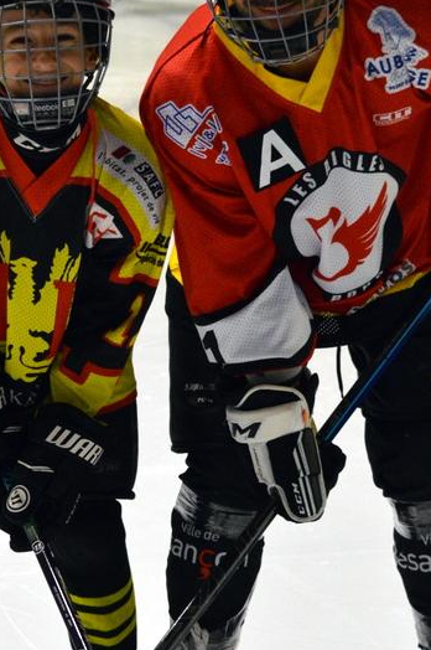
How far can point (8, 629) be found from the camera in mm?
3955

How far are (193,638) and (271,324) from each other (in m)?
0.49

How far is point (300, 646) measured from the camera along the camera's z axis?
386 cm

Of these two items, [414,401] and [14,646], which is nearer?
[414,401]

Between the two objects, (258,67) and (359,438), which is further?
(359,438)

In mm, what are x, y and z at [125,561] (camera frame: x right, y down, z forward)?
(-100, 263, 3362)

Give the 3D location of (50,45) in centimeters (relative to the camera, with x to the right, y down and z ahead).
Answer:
(-16, -27, 289)

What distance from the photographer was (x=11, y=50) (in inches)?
114

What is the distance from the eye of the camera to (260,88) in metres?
3.03

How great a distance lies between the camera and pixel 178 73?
307 cm

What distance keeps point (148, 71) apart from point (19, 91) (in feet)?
20.6

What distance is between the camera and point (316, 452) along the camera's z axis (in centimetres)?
313

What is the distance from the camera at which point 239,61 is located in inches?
120

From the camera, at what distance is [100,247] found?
3.10 m

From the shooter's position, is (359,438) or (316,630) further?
(359,438)

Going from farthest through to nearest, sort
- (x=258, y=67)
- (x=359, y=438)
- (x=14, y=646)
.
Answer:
1. (x=359, y=438)
2. (x=14, y=646)
3. (x=258, y=67)

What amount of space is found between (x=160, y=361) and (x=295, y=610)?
1.55 metres

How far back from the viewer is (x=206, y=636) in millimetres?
3450

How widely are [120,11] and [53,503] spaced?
8.18 meters

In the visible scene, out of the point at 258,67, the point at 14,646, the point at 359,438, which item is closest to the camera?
the point at 258,67

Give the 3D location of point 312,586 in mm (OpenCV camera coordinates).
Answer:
(133, 357, 4134)

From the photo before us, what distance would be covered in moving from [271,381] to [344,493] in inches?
59.2

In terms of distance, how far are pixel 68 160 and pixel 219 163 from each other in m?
0.15
